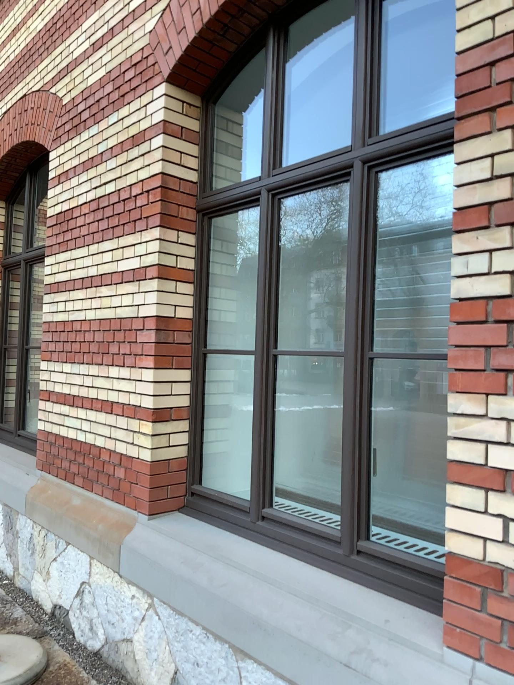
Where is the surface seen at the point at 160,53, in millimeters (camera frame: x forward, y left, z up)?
(3070, 517, 1527)

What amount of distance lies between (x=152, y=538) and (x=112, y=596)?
54 centimetres

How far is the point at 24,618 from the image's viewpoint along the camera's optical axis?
3.55 metres

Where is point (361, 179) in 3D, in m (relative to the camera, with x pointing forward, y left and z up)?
(2.35, -0.44, 0.65)

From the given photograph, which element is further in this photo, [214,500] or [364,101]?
[214,500]

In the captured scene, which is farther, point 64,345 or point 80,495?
point 64,345

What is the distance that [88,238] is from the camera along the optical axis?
372 cm

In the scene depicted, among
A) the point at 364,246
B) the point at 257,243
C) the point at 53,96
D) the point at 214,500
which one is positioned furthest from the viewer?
the point at 53,96

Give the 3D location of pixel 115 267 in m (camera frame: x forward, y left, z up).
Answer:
(3.44, 0.85, 0.41)

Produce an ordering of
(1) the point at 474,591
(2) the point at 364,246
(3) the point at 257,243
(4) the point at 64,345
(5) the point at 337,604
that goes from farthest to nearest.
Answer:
(4) the point at 64,345, (3) the point at 257,243, (2) the point at 364,246, (5) the point at 337,604, (1) the point at 474,591

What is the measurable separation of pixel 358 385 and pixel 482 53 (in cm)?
125

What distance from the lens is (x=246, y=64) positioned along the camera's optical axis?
3.02 m

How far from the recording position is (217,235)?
3.44 m

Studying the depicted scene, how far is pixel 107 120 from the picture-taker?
362cm

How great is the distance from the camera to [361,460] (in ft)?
7.58

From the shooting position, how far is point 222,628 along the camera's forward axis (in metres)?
2.34

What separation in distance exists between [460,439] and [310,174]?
1391 mm

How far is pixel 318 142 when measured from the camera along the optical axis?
3494mm

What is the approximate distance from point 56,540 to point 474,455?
2921mm

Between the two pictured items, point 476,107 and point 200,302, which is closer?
point 476,107

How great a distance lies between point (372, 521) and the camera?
264cm

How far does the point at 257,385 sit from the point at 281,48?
166cm

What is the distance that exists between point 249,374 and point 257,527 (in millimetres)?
1040
